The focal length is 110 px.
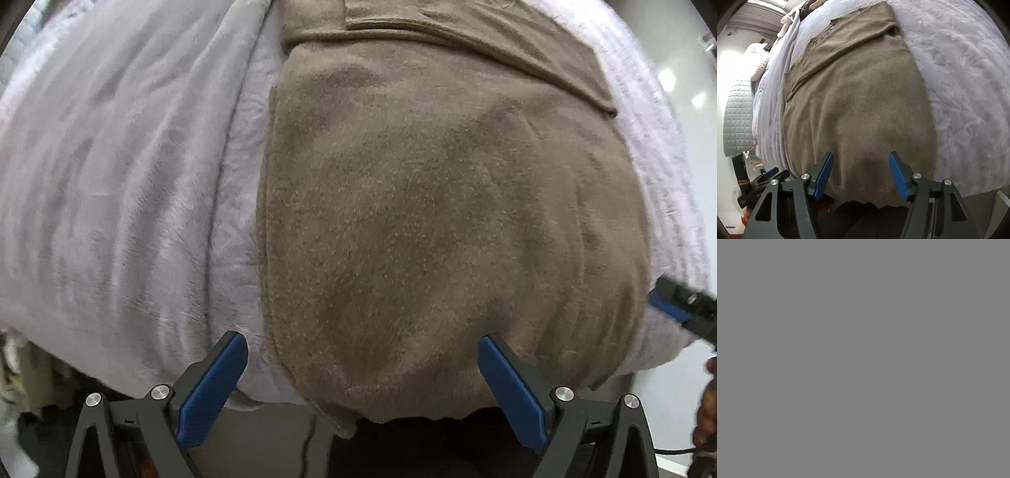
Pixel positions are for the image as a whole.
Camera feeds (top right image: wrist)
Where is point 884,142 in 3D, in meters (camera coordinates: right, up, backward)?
(0.031, -0.024, -0.150)

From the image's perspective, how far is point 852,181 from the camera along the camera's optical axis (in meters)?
0.175

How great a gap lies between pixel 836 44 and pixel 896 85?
0.212m

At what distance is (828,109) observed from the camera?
0.212 m

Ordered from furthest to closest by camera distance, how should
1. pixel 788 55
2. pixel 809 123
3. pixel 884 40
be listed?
pixel 788 55 → pixel 809 123 → pixel 884 40

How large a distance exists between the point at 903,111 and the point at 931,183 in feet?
0.326

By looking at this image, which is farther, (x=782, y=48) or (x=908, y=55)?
(x=782, y=48)

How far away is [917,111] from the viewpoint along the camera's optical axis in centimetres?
13.4

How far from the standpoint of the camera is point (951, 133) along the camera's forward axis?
11.2 cm

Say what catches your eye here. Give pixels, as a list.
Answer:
- grey padded headboard [737,117]
- lilac quilt [964,82]

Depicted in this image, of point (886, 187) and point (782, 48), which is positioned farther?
point (782, 48)

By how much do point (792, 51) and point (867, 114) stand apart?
2.014ft

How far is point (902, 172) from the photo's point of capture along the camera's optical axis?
0.258ft

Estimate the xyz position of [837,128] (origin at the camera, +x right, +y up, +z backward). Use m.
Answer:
(-0.043, -0.005, -0.197)

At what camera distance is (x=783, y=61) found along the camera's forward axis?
43.1 centimetres

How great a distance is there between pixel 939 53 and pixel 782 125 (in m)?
0.496

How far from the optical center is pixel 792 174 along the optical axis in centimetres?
30.4

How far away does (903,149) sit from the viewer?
5.39 inches
